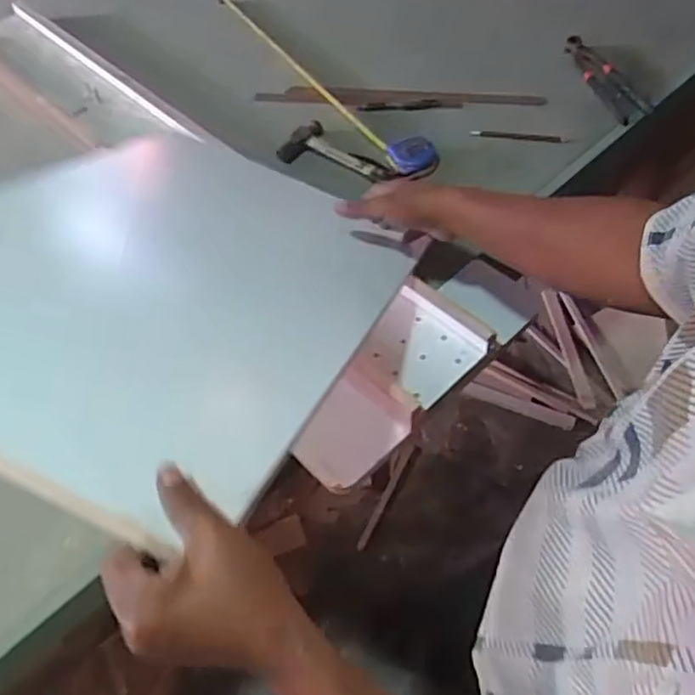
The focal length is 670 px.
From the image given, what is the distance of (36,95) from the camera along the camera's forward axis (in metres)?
1.202

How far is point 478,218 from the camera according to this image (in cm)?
68.4

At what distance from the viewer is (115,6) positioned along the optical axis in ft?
4.498

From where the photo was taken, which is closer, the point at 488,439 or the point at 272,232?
the point at 272,232

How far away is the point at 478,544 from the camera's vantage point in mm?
1543

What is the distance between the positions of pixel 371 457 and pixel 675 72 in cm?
88.7

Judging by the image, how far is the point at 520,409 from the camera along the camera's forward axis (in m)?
1.747

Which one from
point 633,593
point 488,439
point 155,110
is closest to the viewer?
point 633,593

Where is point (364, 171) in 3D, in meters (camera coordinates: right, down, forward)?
(0.025, -0.267, 1.012)

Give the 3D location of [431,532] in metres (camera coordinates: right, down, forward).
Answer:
(0.194, 0.429, 1.554)

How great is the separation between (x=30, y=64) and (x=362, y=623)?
1.290 meters

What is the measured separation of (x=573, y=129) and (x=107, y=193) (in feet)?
2.311

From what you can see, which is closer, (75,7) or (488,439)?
(75,7)

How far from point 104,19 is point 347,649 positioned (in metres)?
1.406

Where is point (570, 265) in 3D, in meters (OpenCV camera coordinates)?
(0.199, -0.073, 0.598)

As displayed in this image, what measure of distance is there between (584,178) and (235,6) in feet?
2.554

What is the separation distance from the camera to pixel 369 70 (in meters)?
1.511

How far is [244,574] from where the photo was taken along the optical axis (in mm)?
387

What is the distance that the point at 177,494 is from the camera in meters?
0.417

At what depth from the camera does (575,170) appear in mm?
1043

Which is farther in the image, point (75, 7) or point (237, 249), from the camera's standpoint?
point (75, 7)

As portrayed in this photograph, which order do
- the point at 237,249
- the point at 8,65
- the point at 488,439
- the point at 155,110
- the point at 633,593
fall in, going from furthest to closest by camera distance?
the point at 488,439 > the point at 8,65 > the point at 155,110 > the point at 237,249 > the point at 633,593

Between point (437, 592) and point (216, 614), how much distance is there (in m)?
1.203
